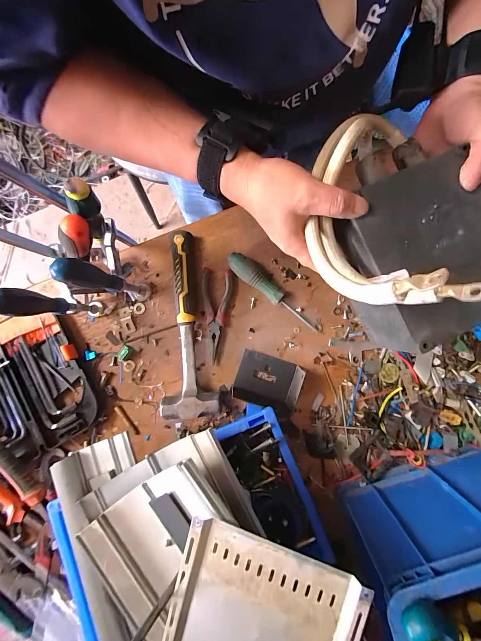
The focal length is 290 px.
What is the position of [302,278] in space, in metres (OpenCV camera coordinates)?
(0.108, -0.075, 0.478)

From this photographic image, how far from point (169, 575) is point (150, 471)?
0.10 meters

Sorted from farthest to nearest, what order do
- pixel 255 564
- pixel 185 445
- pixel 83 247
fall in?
pixel 185 445 > pixel 83 247 > pixel 255 564

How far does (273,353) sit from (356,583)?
28.2 centimetres

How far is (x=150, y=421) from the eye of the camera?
491 mm

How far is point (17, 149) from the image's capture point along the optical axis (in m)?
1.14

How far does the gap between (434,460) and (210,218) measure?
0.54m

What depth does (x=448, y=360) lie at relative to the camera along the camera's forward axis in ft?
1.51

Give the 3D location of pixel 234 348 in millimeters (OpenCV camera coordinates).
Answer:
(-7, 42, 486)

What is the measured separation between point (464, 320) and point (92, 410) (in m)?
0.50

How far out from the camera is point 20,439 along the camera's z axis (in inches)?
18.76

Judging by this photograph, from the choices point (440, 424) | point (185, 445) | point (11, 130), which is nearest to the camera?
point (185, 445)

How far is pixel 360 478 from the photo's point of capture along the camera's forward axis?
1.534 feet

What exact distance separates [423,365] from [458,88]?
0.37m

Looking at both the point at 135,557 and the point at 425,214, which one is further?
the point at 135,557

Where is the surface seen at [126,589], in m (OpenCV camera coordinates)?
(-0.119, 0.284, 0.349)

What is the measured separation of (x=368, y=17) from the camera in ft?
0.66

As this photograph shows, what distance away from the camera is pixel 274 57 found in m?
0.22

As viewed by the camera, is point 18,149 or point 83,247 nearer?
point 83,247

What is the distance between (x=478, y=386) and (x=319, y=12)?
1.751 ft

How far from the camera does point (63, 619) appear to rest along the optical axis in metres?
0.45

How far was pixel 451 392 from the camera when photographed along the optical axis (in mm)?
452

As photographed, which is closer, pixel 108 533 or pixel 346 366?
pixel 108 533
